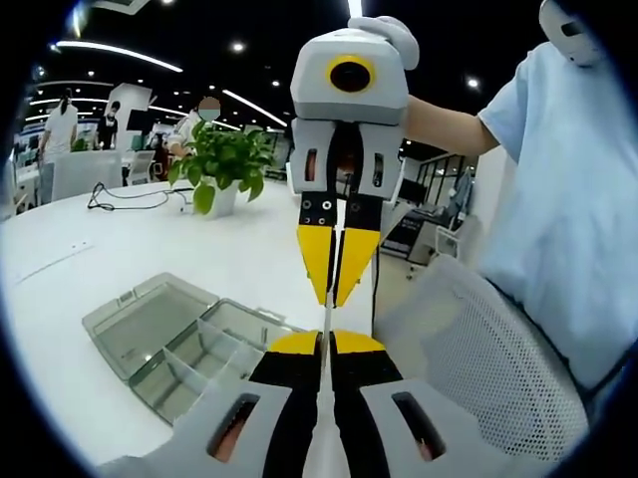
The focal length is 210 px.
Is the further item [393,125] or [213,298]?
[213,298]

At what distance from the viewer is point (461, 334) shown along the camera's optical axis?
184 mm

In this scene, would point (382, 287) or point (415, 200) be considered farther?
point (415, 200)

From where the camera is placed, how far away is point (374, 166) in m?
0.129

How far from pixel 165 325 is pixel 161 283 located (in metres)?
0.084

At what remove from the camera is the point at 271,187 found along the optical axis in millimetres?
1532

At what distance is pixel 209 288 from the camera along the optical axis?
295 millimetres

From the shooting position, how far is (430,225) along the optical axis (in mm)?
2798

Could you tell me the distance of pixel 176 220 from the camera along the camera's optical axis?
1.653ft

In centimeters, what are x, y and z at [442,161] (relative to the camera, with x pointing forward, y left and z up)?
(454.9, -301.7, 194.4)

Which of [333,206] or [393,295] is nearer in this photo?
[333,206]

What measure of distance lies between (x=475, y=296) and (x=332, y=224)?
0.648ft

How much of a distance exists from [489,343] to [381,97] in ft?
0.778

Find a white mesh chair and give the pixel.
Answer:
(469, 339)

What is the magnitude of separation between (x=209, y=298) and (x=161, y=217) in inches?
17.80

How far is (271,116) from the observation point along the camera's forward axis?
4.655 metres

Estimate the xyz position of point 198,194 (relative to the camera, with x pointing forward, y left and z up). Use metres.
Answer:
(0.522, 0.362, 0.124)

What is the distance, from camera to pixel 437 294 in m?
0.251
